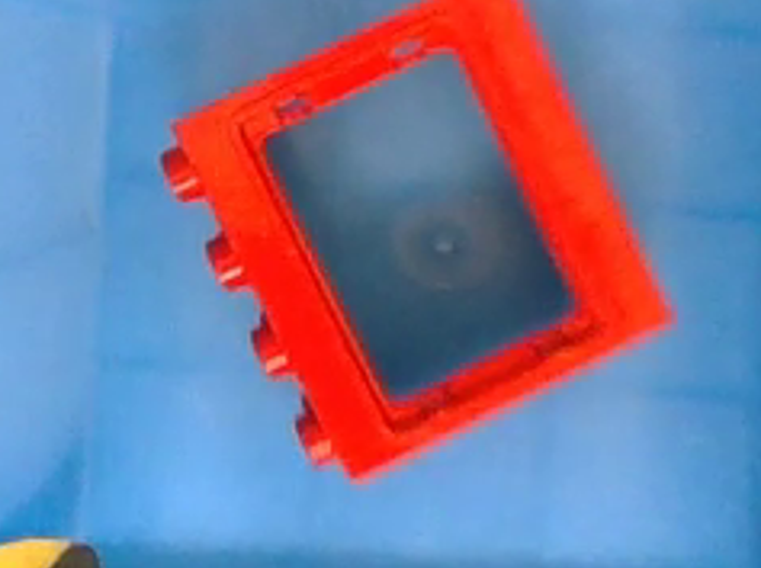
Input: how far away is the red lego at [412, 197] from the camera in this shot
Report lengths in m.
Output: 0.229
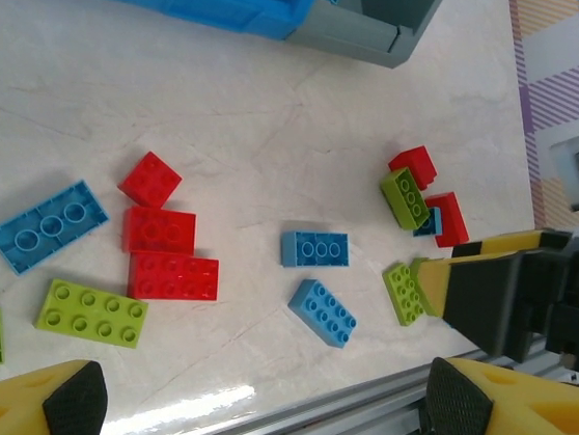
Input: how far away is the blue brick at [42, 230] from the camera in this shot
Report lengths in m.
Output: 0.246
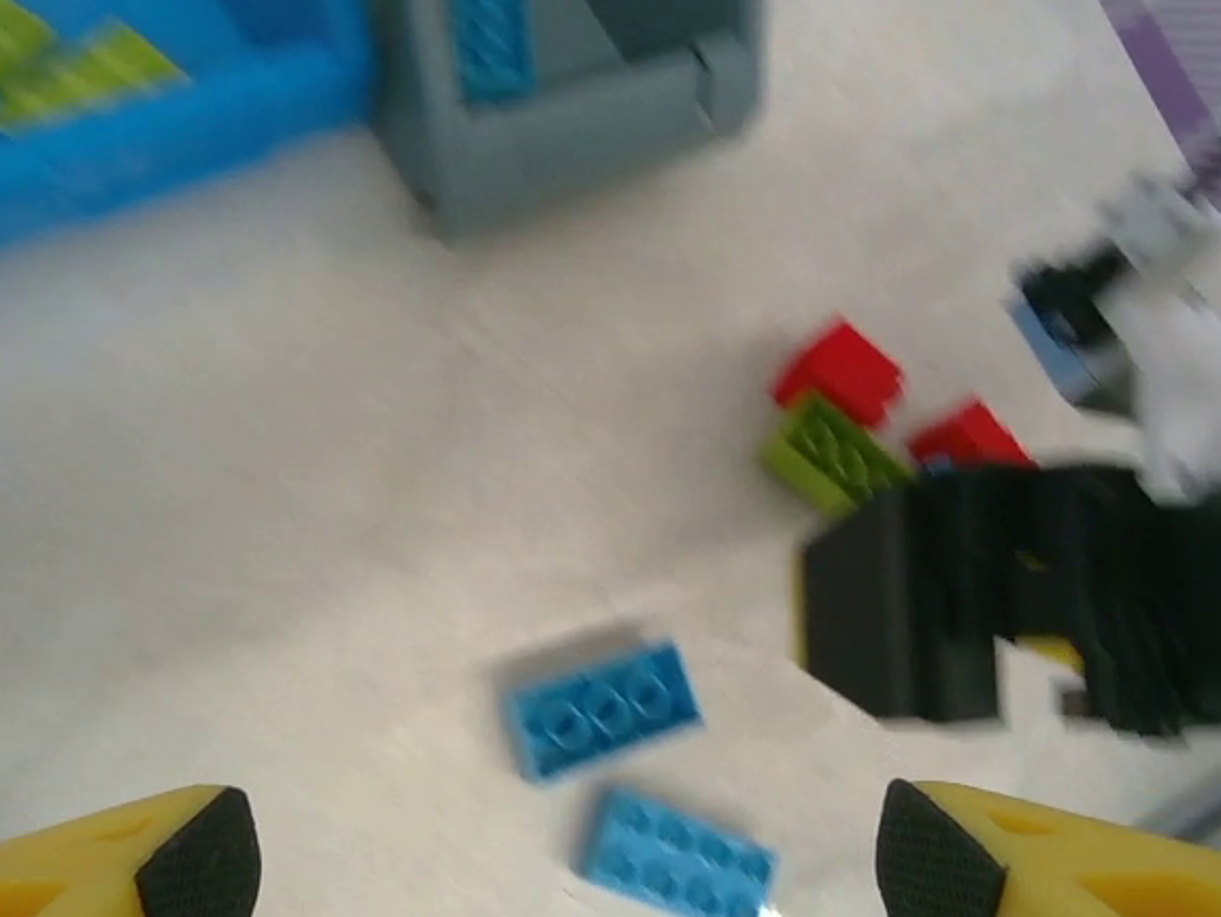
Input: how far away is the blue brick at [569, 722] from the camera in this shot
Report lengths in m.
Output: 0.283
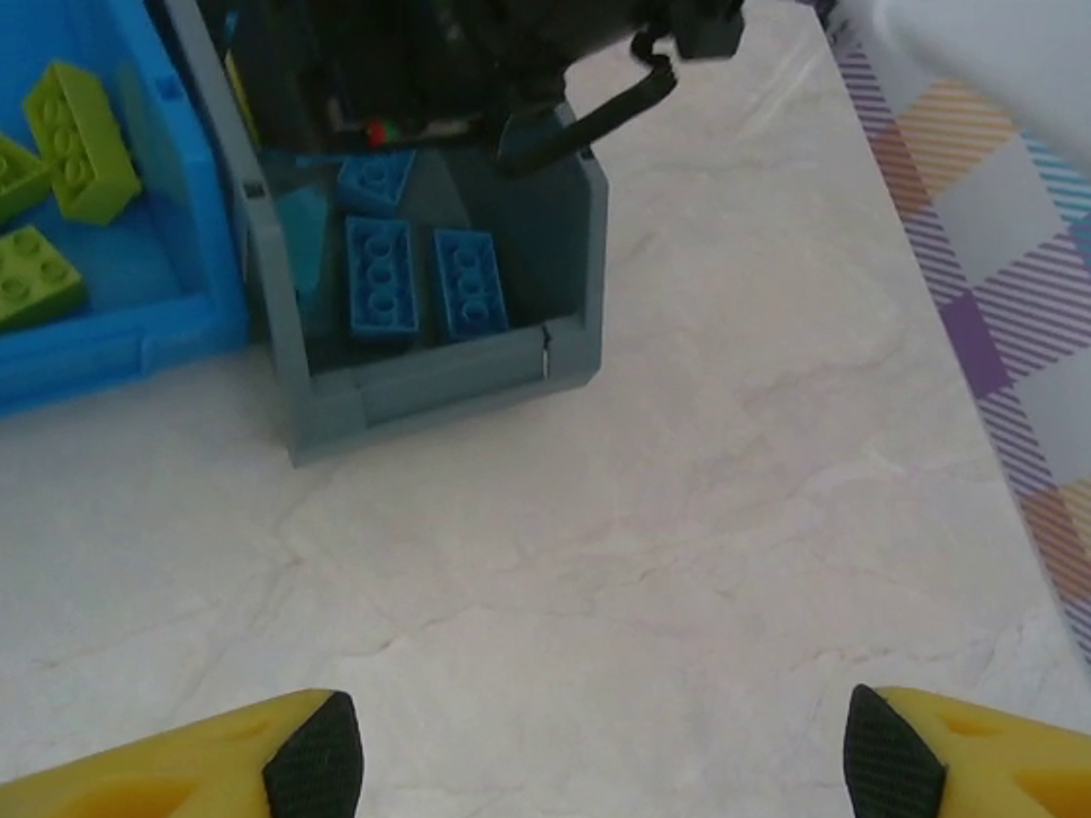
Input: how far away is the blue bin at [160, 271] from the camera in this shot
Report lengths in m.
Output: 0.357
